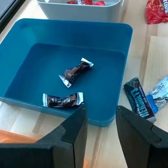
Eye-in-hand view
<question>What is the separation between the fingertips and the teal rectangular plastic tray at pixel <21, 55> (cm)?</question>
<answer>My estimate: 31.0 centimetres.</answer>
